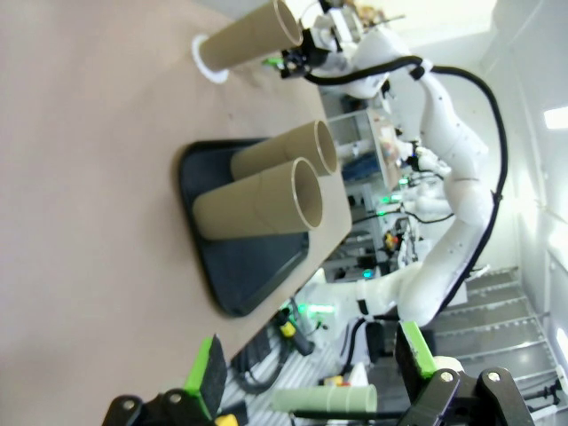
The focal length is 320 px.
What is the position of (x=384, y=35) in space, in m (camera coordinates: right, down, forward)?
(0.218, -0.398, 0.604)

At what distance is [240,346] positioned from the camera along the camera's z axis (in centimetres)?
46.1

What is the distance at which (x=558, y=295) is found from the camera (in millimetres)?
3063

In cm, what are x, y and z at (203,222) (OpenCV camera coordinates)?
(-10.5, 0.7, 40.9)

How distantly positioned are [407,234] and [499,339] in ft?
8.72

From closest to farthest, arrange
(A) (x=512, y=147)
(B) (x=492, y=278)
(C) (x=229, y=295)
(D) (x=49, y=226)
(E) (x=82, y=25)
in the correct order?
1. (D) (x=49, y=226)
2. (E) (x=82, y=25)
3. (C) (x=229, y=295)
4. (A) (x=512, y=147)
5. (B) (x=492, y=278)

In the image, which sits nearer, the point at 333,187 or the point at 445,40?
the point at 333,187

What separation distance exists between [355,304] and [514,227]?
16.552ft

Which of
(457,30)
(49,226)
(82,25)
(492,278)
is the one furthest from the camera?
(492,278)

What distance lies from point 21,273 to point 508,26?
4817 millimetres

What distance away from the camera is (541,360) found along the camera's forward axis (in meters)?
2.87

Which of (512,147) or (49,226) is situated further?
(512,147)

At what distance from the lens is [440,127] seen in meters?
0.60

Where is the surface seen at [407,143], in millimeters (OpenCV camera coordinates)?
(854, -513, 2090)

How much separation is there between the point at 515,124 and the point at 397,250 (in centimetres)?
326.1

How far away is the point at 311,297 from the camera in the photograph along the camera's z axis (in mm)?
1003

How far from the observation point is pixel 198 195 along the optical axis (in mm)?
438

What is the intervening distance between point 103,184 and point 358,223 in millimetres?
2301

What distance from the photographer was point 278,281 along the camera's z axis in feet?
1.87

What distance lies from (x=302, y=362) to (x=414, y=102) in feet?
14.89

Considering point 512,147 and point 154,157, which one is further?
point 512,147

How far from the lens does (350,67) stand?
66.8cm

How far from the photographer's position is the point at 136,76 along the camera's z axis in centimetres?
36.0
